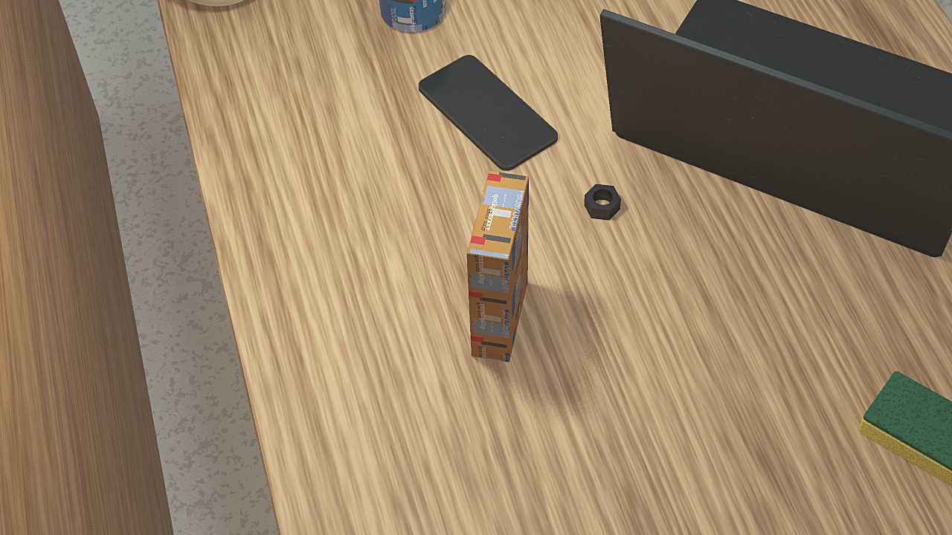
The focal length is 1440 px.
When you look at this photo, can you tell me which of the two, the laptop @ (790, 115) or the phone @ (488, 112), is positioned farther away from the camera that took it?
The phone
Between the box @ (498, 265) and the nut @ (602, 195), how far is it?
0.3 m
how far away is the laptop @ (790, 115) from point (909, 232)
0.2 m
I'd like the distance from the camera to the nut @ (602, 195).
1.5 m
